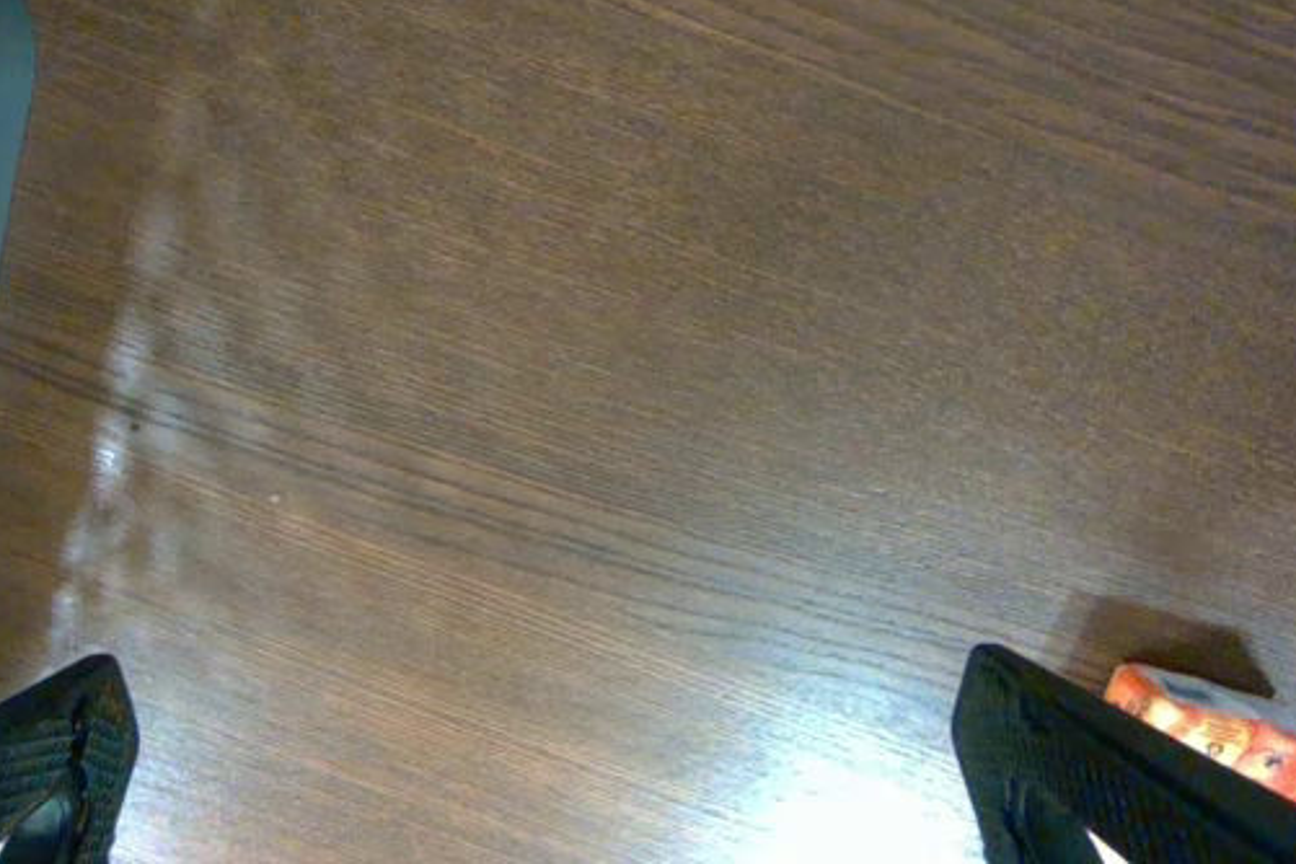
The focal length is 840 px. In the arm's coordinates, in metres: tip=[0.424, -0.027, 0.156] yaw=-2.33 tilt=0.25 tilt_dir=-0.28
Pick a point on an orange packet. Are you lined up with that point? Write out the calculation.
Orange packet: pixel (1201, 712)
Going straight down, the gripper lands at: (612, 386)
Gap right in the image ≈ 0.171 m
Gap up in the image ≈ -0.086 m
Image right, in the arm's axes = (cos(yaw), sin(yaw)) = (cos(-2.33), sin(-2.33)) = (-0.688, -0.725)
Image up, in the arm's axes = (-sin(yaw), cos(yaw)) = (0.725, -0.688)
Move = gap right · image right + gap up · image up = 0.171 · (-0.688, -0.725) + (-0.086) · (0.725, -0.688) = (-0.180, -0.065) m
Target = tip + move = (0.424, -0.027) + (-0.180, -0.065) = (0.244, -0.092) m
Length of the move = √((-0.180)² + (-0.065)²) = 0.191 m
Lined up (within 0.02 m)? 0.191 ≥ 0.02, so no
